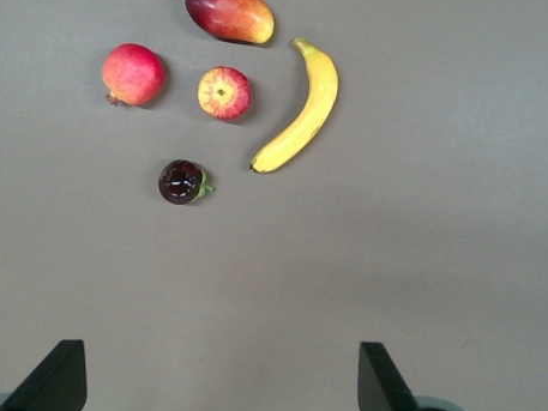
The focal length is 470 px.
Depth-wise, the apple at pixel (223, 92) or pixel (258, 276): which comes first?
apple at pixel (223, 92)
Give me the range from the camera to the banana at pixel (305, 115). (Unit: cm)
62.5
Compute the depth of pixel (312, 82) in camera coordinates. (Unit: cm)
62.1
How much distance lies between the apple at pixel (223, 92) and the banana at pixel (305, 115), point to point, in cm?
11.5
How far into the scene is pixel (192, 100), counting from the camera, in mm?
649
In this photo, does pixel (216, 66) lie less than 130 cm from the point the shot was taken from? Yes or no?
Yes.
